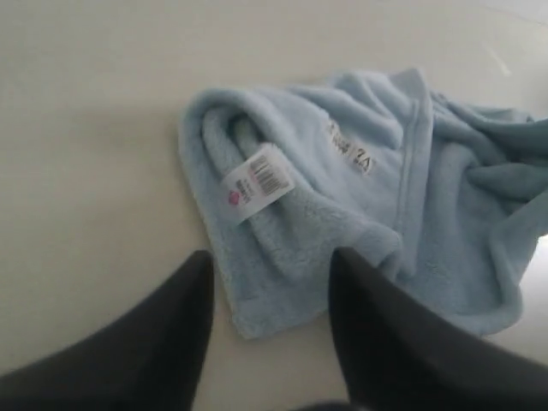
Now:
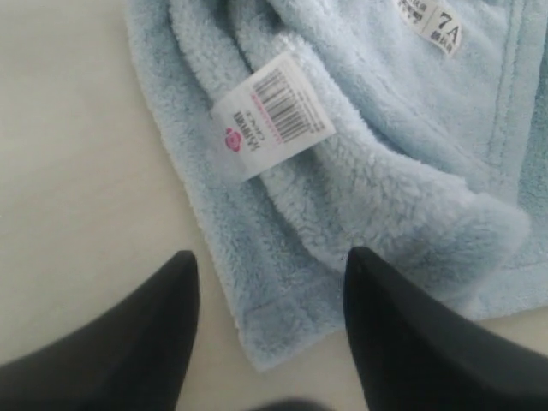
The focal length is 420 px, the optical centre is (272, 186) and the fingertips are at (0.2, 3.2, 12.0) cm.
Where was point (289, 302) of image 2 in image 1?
[265, 299]
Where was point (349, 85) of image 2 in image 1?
[303, 171]
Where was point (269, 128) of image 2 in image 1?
[257, 188]
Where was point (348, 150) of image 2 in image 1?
[302, 196]
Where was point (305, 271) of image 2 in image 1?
[274, 282]
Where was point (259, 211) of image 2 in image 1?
[247, 242]
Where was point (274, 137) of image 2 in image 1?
[260, 193]
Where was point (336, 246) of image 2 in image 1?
[296, 258]
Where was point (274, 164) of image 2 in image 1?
[259, 210]
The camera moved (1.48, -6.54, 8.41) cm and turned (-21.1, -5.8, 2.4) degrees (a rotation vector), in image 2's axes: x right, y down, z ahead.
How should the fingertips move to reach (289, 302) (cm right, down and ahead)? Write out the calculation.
In image 1: (265, 299)
Lens distortion: small
Without the rotation = (265, 299) rotated by (21.1, 5.8, -2.4) degrees = (309, 141)
Shift in y = 141 − 302 = -161 px
Pixels from centre = 141 − 186 = -45 px
Depth = (focal length × move down − pixels from centre × move ahead) / shift = (420 × (-6.54) − (-45) × 8.41) / (-161) = (-2746.8 − (-378.45)) / (-161) = -2368.35 / (-161) = 14.7 cm
Right of the camera = (x − centre x) × depth / focal length = (289 − 272) × 14.7 / 420 = 0.6 cm
Down from the camera = (y − centre y) × depth / focal length = (302 − 186) × 14.7 / 420 = 4.1 cm
Offset = (right, down, depth) − fingertips = (0.6, 4.1, 14.7) − (0.2, 3.2, 12.0) = (0.4, 0.9, 2.7) cm
Between the fingers? no
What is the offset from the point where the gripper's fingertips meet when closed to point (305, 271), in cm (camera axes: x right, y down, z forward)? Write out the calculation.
In image 1: (274, 282)
Lens distortion: small
Without the rotation = (274, 282) rotated by (21.1, 5.8, -2.4) degrees = (318, 124)
Shift in y = 124 − 271 = -147 px
Pixels from centre = 124 − 186 = -62 px
Depth = (focal length × move down − pixels from centre × move ahead) / shift = (420 × (-6.54) − (-62) × 8.41) / (-147) = (-2746.8 − (-521.42)) / (-147) = -2225.38 / (-147) = 15.1 cm
Right of the camera = (x − centre x) × depth / focal length = (305 − 272) × 15.1 / 420 = 1.2 cm
Down from the camera = (y − centre y) × depth / focal length = (271 − 186) × 15.1 / 420 = 3.1 cm
Offset = (right, down, depth) − fingertips = (1.2, 3.1, 15.1) − (0.2, 3.2, 12.0) = (1.0, -0.1, 3.1) cm
Between the fingers? no
